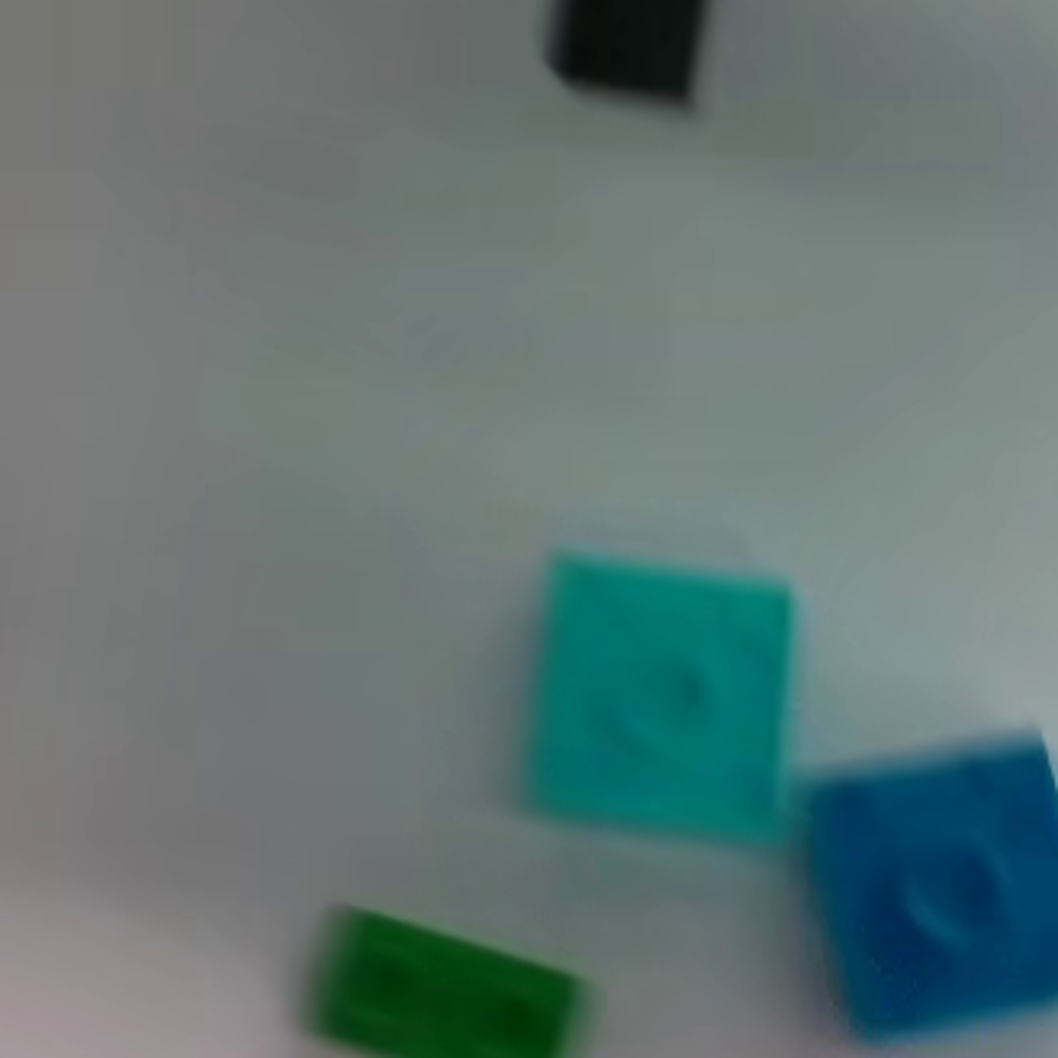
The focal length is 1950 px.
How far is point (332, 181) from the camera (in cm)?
27.4
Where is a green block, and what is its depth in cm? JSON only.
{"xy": [410, 995], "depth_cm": 23.2}
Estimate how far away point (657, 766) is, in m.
0.240
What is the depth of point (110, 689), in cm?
25.1
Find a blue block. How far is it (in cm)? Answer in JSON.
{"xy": [953, 905], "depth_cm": 23.5}
